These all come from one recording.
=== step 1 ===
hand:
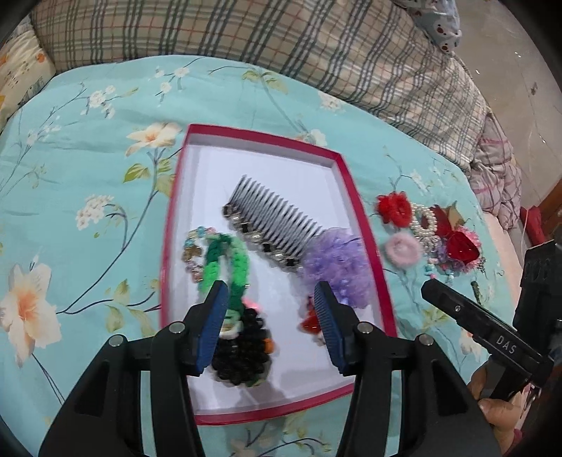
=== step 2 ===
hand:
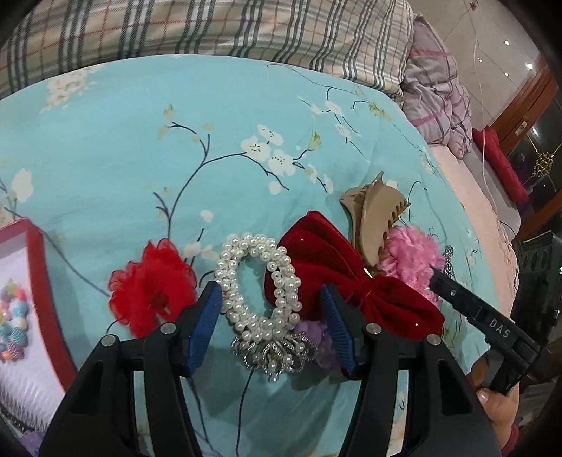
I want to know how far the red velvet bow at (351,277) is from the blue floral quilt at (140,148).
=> 17.3 centimetres
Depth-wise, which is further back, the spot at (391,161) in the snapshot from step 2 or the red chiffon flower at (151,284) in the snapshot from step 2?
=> The spot at (391,161) in the snapshot from step 2
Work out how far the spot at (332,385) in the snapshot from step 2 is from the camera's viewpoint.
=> 11.7 centimetres
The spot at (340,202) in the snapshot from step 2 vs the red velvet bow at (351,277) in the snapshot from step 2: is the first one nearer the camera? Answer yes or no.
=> No
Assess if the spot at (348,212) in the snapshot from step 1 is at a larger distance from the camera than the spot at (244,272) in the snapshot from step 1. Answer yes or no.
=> Yes
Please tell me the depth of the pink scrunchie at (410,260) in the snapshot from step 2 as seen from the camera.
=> 13.7 centimetres
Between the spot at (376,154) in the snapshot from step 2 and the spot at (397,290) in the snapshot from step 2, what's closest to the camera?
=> The spot at (397,290) in the snapshot from step 2
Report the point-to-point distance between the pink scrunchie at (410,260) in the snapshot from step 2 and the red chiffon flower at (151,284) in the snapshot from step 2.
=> 17.2 centimetres
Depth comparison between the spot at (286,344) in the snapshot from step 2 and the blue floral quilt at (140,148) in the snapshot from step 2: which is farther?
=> The blue floral quilt at (140,148) in the snapshot from step 2
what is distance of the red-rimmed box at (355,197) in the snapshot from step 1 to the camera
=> 25.9 centimetres
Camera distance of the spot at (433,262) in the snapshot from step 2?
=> 14.2 centimetres
